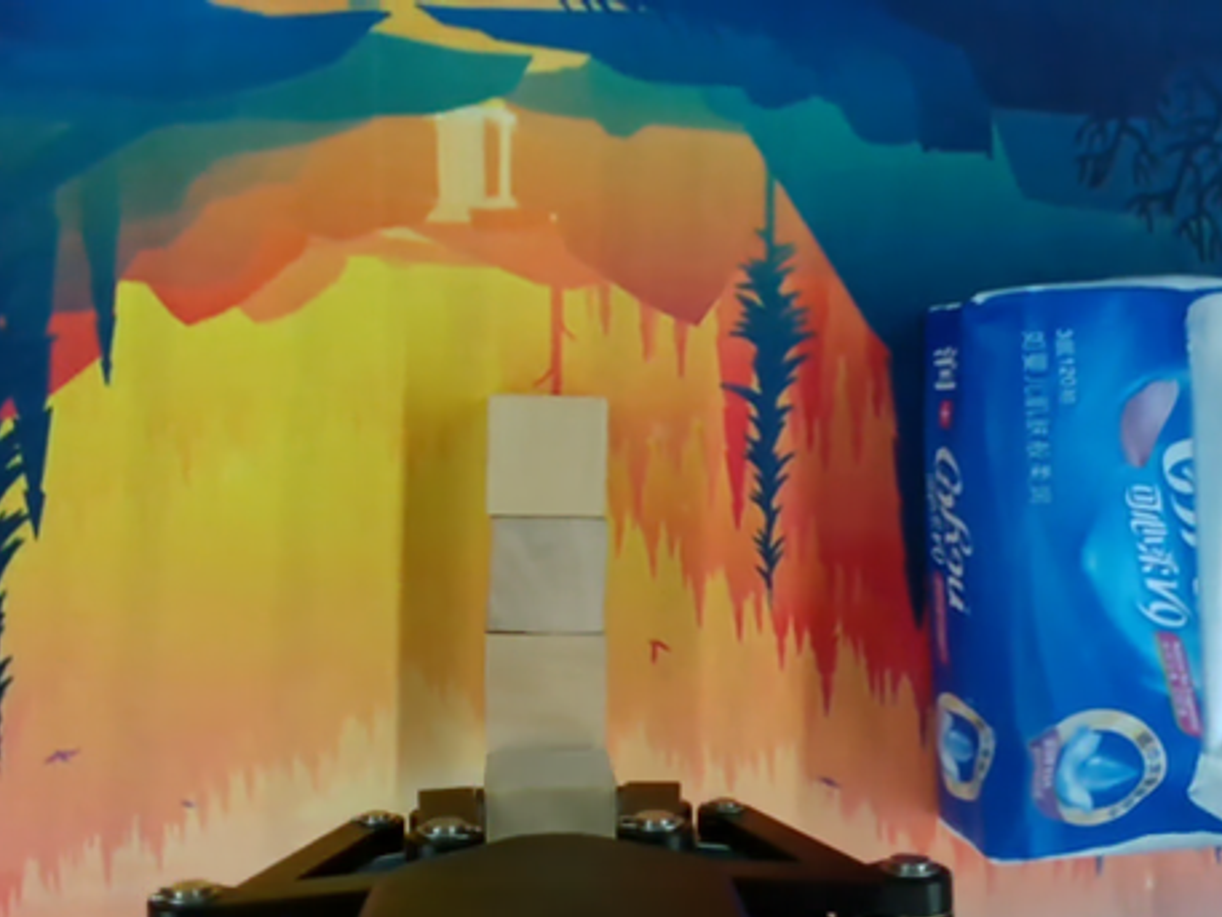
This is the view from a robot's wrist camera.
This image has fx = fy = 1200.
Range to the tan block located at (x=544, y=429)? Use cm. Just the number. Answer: 29.3
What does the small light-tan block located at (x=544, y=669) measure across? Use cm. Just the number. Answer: 2.9
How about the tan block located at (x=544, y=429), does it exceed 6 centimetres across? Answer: Nope
